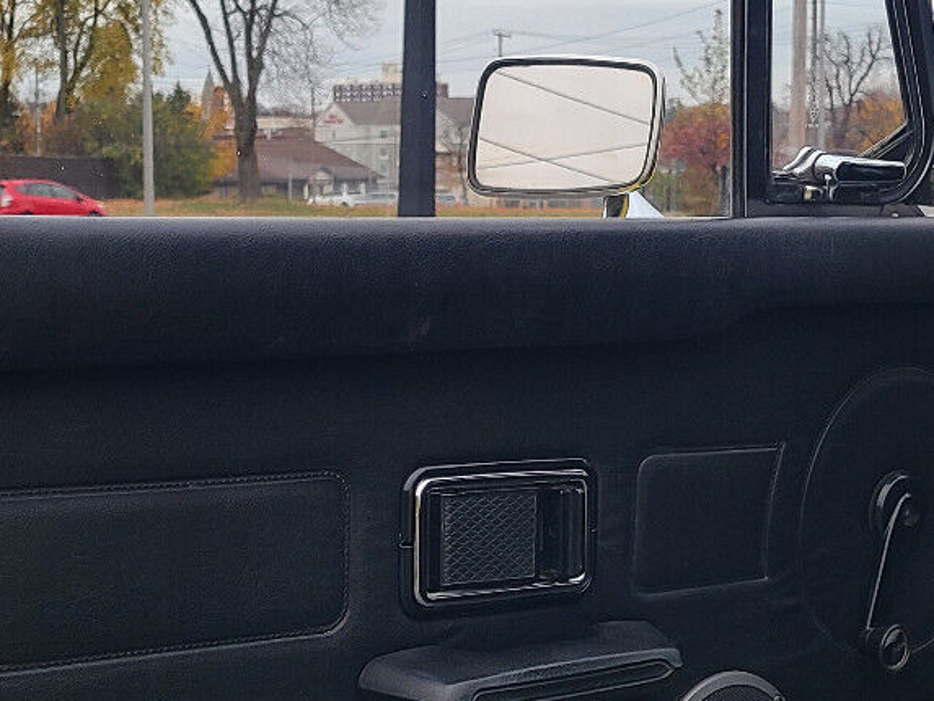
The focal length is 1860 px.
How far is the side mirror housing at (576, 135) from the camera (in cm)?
223.0
